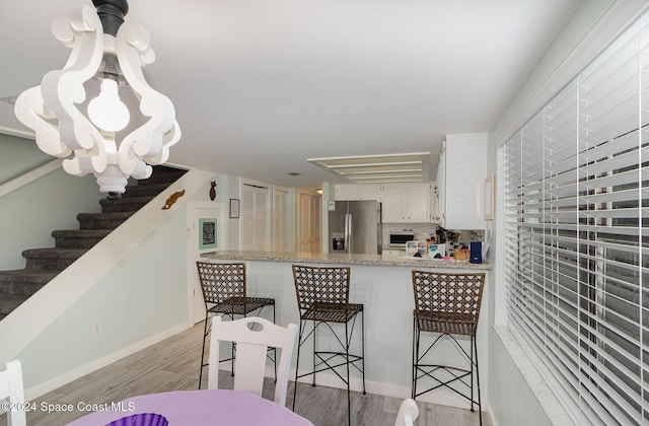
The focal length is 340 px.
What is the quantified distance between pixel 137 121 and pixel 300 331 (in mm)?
2114

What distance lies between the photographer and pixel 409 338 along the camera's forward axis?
2877 millimetres

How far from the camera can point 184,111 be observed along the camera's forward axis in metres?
2.24

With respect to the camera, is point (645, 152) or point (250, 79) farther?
point (250, 79)

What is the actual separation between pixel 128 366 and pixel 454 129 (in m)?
3.82

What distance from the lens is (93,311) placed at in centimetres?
343

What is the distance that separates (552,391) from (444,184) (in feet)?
6.10

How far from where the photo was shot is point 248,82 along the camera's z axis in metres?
1.79

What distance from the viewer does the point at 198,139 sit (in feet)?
9.90

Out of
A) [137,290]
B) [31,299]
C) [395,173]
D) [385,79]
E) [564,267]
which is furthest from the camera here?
[395,173]

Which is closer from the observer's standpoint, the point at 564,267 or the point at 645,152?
the point at 645,152

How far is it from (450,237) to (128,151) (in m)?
5.32

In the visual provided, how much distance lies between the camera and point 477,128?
267 cm

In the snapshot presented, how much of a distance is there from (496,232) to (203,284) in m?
2.36

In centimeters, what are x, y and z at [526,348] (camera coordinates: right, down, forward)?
(109, 73, 185)

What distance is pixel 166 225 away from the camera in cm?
430

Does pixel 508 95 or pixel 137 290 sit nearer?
pixel 508 95

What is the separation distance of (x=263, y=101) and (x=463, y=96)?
119 cm

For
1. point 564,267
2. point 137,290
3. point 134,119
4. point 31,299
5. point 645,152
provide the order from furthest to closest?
point 137,290, point 31,299, point 134,119, point 564,267, point 645,152

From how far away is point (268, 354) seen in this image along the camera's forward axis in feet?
10.6

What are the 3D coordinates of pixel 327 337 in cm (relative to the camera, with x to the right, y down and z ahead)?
(2, 112, 309)

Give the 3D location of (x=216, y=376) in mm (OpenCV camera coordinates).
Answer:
(-534, 810, 1691)

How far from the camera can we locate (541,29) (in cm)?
127
